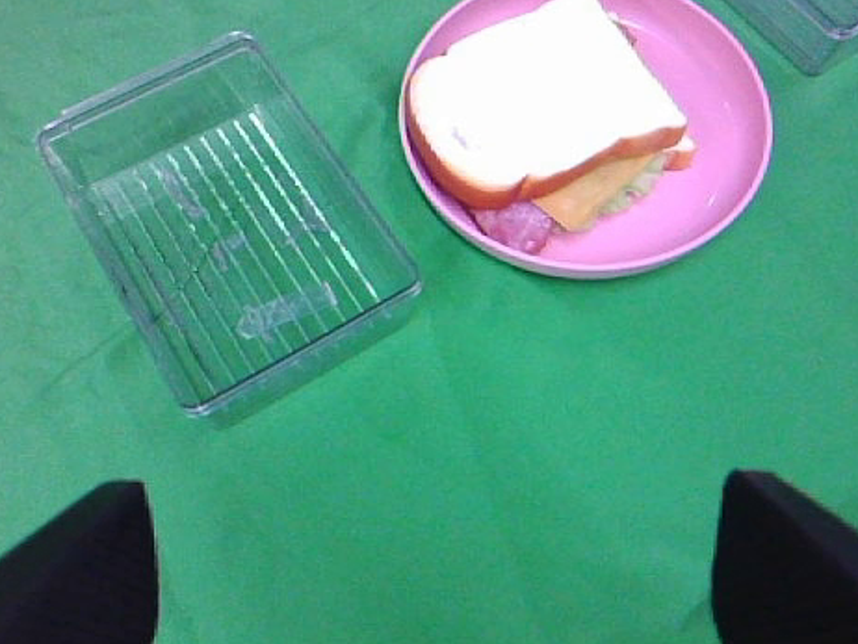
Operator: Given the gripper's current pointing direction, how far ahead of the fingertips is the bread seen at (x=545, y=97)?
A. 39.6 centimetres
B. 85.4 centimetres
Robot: A.
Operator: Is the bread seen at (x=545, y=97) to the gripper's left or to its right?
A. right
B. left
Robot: A.
